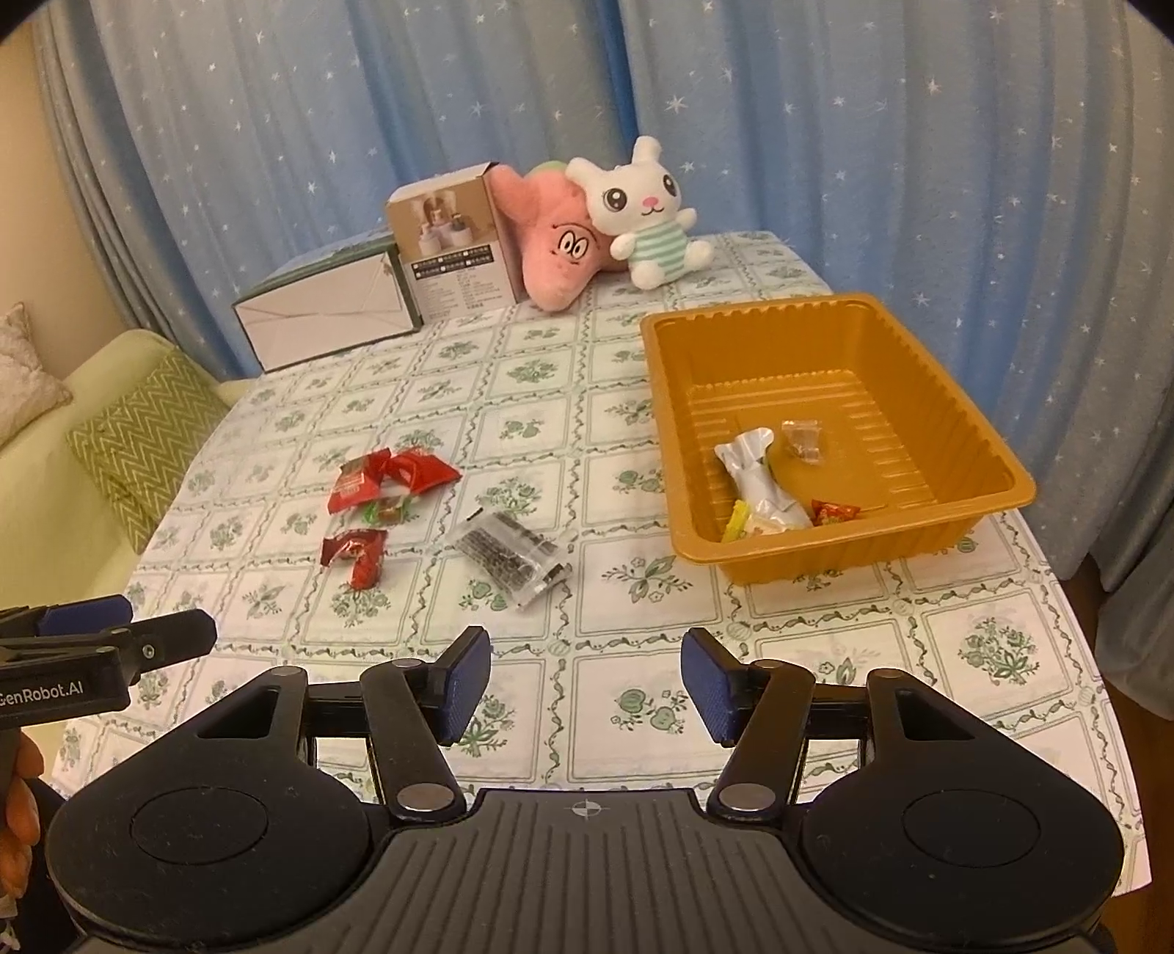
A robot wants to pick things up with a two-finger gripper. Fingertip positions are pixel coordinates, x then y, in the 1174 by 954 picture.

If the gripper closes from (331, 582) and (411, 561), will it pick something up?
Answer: Yes

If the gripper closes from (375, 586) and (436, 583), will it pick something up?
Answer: No

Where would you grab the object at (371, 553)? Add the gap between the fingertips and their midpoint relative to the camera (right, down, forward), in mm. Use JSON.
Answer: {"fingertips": [[343, 572], [398, 569]], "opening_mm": 49, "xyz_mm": [-154, 45, 373]}

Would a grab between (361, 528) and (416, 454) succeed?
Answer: Yes

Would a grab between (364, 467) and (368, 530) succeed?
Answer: Yes

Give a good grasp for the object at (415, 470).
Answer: [[340, 524], [394, 452]]

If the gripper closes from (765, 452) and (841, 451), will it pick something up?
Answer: Yes

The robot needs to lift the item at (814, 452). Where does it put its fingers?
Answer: [[771, 446], [833, 445]]

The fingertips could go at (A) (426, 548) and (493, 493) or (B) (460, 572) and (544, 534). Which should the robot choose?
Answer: B

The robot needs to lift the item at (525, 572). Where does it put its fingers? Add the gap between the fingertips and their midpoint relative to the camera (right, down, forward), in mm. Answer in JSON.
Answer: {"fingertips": [[475, 587], [542, 530]], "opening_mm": 60, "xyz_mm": [-49, 32, 357]}

